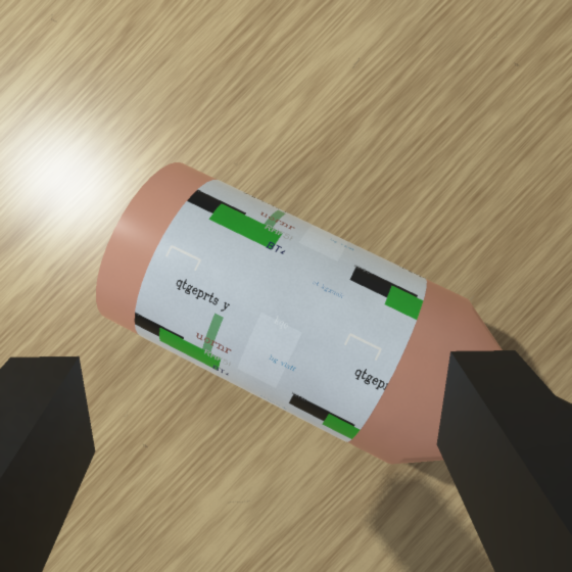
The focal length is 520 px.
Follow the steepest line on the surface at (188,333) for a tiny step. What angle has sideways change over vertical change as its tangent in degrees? 50
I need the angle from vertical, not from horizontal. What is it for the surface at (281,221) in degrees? 34
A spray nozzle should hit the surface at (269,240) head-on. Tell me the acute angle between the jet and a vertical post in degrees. 33
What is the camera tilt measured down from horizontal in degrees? 84
